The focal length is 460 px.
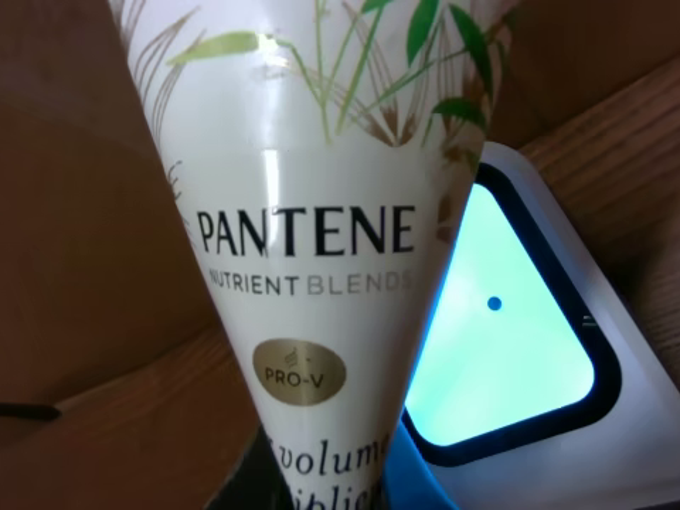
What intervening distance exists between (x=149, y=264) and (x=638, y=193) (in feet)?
0.905

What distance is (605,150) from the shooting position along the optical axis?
0.211 metres

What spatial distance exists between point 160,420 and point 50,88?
1.027ft

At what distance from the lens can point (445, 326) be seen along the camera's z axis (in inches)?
5.94

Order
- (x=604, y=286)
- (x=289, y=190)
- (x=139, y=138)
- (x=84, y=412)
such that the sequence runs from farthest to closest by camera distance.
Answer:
(x=84, y=412), (x=139, y=138), (x=604, y=286), (x=289, y=190)

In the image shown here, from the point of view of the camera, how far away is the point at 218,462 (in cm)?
33.3

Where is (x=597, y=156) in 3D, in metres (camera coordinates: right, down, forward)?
(0.119, -0.045, 0.213)

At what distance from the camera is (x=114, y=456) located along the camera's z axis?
0.445 m

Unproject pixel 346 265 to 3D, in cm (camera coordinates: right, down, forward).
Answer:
(0.1, 0.1, 5.5)

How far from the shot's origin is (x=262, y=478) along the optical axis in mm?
62

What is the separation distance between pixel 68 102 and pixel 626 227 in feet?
0.789

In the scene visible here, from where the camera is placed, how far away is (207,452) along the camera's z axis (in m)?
0.345

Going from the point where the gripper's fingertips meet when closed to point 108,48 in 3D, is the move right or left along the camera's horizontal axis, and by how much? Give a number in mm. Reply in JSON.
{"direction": "left", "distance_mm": 85}

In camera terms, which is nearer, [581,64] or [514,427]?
[514,427]

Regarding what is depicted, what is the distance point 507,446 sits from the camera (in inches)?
5.47

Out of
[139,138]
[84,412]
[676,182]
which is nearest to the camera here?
[676,182]

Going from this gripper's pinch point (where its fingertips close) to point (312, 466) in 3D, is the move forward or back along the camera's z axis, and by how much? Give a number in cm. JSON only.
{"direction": "back", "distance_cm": 3.4}

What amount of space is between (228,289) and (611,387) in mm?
113

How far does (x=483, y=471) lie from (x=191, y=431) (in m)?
0.289

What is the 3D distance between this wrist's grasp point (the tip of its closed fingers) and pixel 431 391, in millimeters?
68

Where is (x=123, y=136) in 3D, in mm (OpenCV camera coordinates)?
(-99, -54, 207)

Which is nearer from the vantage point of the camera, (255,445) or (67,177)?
(255,445)

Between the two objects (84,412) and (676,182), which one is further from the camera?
(84,412)

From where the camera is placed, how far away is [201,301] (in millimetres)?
356

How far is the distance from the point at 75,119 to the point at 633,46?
0.241 meters

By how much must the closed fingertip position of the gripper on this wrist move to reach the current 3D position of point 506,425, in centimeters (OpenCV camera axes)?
(5.3, 1.7, 4.5)

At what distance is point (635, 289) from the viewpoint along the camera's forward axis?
18.7cm
